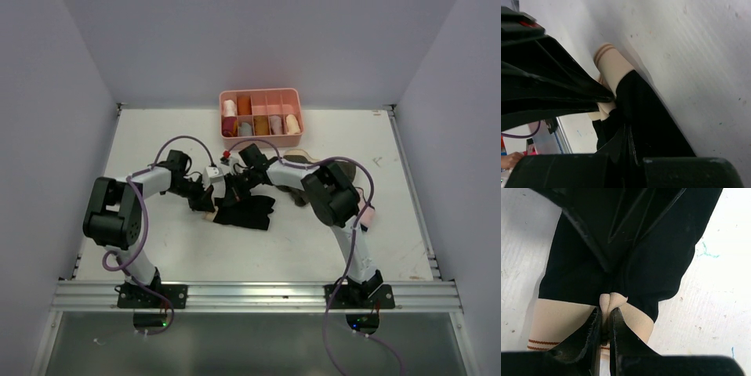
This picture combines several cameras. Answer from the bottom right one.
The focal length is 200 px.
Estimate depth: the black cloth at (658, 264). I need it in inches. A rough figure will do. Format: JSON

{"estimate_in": 6}

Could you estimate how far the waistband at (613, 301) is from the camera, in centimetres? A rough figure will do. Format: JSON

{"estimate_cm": 14}

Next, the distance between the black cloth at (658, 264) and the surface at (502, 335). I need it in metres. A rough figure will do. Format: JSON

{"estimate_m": 0.12}

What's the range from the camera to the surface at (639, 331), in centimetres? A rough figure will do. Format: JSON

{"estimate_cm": 15}

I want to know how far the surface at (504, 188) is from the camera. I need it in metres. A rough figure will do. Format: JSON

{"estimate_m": 0.13}

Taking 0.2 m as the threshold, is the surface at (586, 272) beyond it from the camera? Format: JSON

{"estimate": false}

